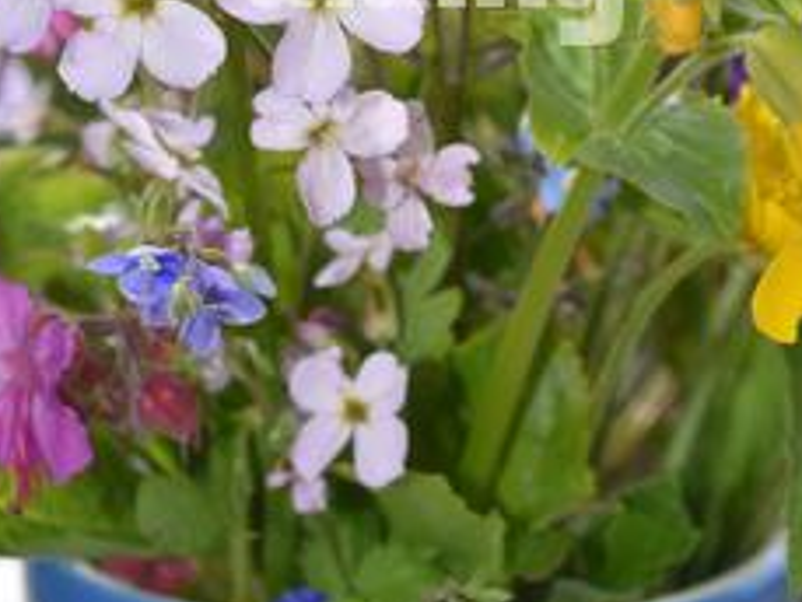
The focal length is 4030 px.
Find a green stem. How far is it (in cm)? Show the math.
Pixel: (523, 344)
Opposite edges: (471, 495), (586, 173)
Size in the image = sqrt((586 - 471)^2 + (495 - 173)^2) = 342 px
Physical size: about 3.9 cm
Distance = focal length * physical size / size in the image = 4030 * 3.9 / 342 = 46.0 cm
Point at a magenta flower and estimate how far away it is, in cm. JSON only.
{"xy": [8, 383], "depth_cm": 43.9}
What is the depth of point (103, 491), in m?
0.476
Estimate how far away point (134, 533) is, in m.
0.474
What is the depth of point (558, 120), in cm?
42.0
